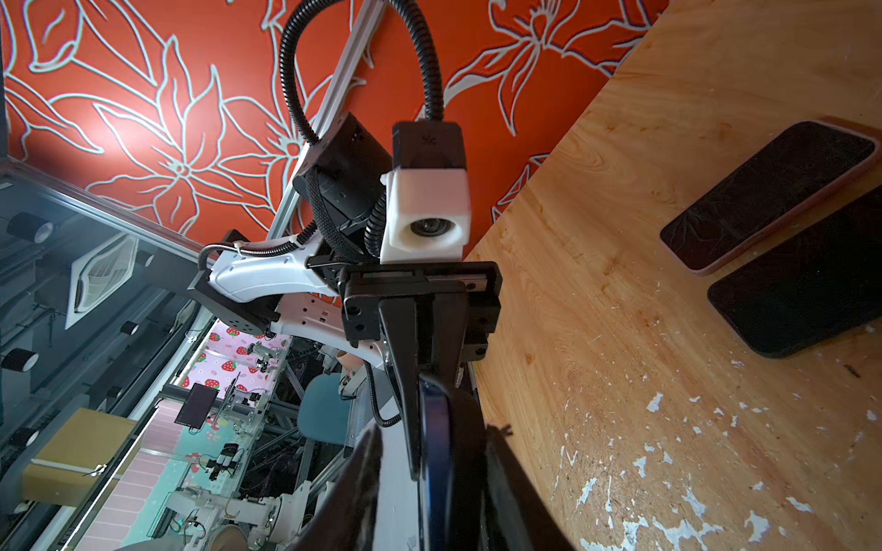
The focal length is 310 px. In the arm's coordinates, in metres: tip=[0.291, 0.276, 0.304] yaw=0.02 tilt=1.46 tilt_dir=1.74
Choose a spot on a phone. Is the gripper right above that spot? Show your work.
Phone: pixel (773, 190)
Spot straight below the gripper: below the image
Gap right in the image ≈ 0.167 m
Gap up in the image ≈ 0.220 m
Image right, in the arm's axes = (cos(yaw), sin(yaw)) = (cos(0.02), sin(0.02)) = (1.000, 0.020)
Image up, in the arm's axes = (-sin(yaw), cos(yaw)) = (-0.020, 1.000)
Move = gap right × image right + gap up × image up = 0.167 × (1.000, 0.020) + 0.220 × (-0.020, 1.000) = (0.163, 0.223) m
New position = tip + move = (0.291, 0.276) + (0.163, 0.223) = (0.454, 0.499) m
Distance to move = √(0.163² + 0.223²) = 0.276 m
Lined up (within 0.02 m)? 0.276 ≥ 0.02, so no
